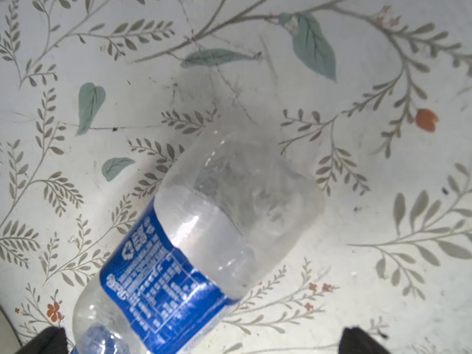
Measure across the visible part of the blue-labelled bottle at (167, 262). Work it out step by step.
Physical size ~ 4.9 cm
Edges: (130, 230), (227, 314)
Size in the image = sqrt((227 - 130)**2 + (314 - 230)**2) = 128 px
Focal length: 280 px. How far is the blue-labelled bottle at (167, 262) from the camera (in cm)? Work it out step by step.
Distance = focal length * physical size / size in the image = 280 * 4.9 / 128 = 10.7 cm
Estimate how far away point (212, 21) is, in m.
0.149
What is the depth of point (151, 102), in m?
0.162
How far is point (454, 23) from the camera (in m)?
0.121
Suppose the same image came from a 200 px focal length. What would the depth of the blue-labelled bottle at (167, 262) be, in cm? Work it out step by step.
Distance = focal length * physical size / size in the image = 200 * 4.9 / 128 = 7.7 cm
